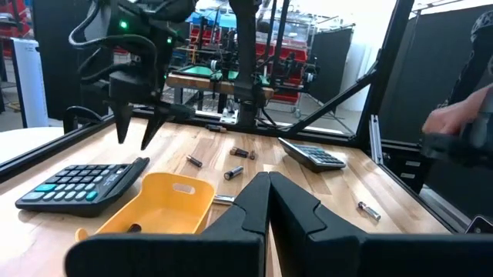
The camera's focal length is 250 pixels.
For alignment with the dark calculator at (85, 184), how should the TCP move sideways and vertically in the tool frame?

left: 24.8 cm, down: 12.7 cm

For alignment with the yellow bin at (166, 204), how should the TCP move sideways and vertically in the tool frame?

left: 13.1 cm, down: 15.5 cm

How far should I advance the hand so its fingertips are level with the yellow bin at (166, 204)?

about 21.2 cm

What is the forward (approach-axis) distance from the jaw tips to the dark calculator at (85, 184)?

about 21.9 cm

